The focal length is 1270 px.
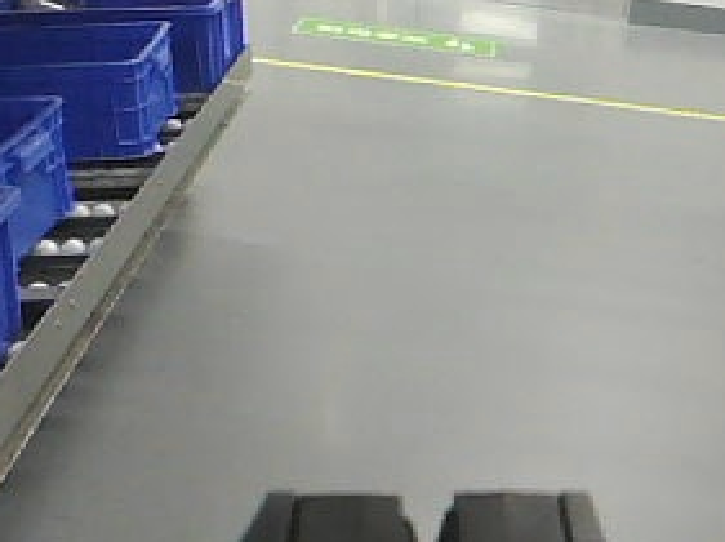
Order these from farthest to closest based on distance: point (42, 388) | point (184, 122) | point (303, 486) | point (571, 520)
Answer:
1. point (184, 122)
2. point (303, 486)
3. point (42, 388)
4. point (571, 520)

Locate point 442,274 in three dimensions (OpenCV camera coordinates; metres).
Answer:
(0.167, 0.008, 2.605)

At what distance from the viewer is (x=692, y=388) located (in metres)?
2.221

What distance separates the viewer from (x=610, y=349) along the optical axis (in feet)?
7.679

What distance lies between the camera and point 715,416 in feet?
7.005

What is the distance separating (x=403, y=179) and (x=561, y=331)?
886 millimetres

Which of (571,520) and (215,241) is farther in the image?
(215,241)

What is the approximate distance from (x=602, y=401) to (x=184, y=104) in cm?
92.7

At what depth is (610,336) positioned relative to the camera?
240.3cm

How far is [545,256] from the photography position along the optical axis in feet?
9.033

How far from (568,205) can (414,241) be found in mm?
515

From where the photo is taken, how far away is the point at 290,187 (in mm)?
3026

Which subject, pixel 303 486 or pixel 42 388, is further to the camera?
pixel 303 486

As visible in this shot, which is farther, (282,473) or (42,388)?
(282,473)

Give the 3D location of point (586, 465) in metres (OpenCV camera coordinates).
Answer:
(0.346, 0.298, 1.952)

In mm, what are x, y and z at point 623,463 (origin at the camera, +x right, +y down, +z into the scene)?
(405, 297, 1970)

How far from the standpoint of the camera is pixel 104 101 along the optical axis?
1.997 meters

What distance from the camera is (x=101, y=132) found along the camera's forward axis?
201.4 cm

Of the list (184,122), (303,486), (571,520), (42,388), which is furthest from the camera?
(184,122)

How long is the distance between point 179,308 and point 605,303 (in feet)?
2.786

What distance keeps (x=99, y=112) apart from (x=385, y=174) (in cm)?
126.5

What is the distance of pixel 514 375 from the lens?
221.5 centimetres

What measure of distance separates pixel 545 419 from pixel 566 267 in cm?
70.1
